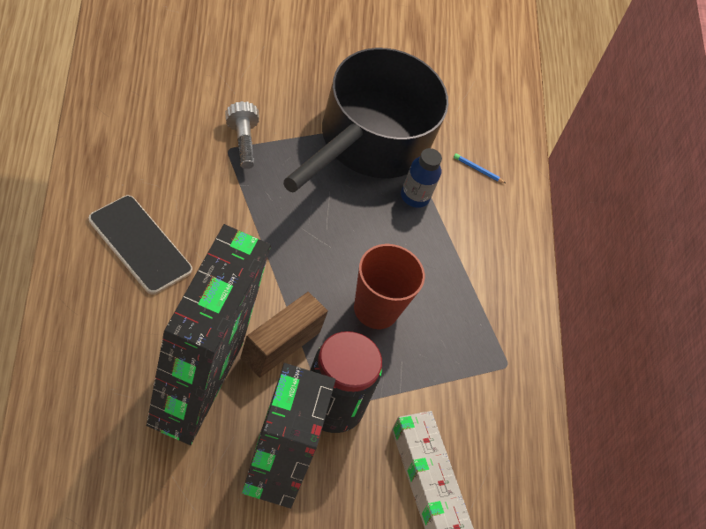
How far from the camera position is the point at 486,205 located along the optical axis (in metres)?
2.004

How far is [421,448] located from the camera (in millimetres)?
1715

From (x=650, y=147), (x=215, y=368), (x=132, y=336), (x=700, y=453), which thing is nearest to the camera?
(x=215, y=368)

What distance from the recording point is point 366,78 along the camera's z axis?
2.048 m

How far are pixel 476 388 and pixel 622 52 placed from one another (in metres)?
0.896

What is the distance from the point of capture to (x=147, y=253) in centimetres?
182.6

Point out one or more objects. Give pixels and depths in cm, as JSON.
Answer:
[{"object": "block", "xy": [283, 334], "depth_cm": 174.2}, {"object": "pot", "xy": [382, 108], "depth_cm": 206.2}]

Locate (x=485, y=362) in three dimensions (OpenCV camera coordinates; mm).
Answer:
(179, 133, 1852)

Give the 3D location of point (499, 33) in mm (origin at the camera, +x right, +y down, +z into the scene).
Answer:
(237, -373, 2209)

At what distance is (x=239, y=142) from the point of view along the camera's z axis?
193.9cm

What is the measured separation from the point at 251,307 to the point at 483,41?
28.76 inches

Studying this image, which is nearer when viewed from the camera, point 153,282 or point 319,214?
point 153,282

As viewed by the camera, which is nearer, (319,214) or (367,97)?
(319,214)

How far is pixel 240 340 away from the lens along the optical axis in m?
1.735

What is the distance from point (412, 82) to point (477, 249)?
27.8cm

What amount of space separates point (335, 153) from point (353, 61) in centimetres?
19.7

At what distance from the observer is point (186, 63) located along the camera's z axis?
2.036 m

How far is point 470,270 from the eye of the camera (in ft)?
6.343
